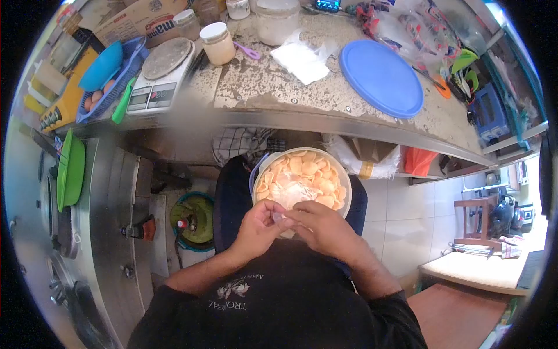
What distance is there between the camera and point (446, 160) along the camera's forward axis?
0.687 meters

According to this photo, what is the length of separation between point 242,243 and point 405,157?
2.582 ft

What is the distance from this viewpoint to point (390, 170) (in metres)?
0.586

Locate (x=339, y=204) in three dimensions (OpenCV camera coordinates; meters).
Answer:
(0.155, 0.079, 0.444)

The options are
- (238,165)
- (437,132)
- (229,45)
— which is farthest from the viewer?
(238,165)

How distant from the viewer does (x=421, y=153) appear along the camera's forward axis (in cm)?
62.7

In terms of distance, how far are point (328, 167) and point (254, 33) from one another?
39.5cm

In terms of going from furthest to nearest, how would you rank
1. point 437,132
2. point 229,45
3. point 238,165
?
1. point 238,165
2. point 437,132
3. point 229,45

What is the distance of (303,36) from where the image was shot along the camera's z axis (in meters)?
0.344

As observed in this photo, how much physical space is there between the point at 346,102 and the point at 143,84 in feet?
1.474

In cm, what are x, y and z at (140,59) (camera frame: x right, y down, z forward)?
(-36.3, -29.8, 29.2)

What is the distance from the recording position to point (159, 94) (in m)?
0.288

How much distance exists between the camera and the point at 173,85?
0.288 metres

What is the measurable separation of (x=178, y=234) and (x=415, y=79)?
1152mm

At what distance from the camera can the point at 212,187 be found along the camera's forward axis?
725 mm

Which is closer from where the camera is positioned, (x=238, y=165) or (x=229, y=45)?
(x=229, y=45)

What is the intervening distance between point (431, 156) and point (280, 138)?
711mm

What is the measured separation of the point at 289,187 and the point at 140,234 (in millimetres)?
592

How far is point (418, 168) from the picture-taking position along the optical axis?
655 mm

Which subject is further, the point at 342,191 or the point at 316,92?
the point at 342,191

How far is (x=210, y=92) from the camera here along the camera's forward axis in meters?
0.308

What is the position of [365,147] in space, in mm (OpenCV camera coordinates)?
(302, -93, 574)
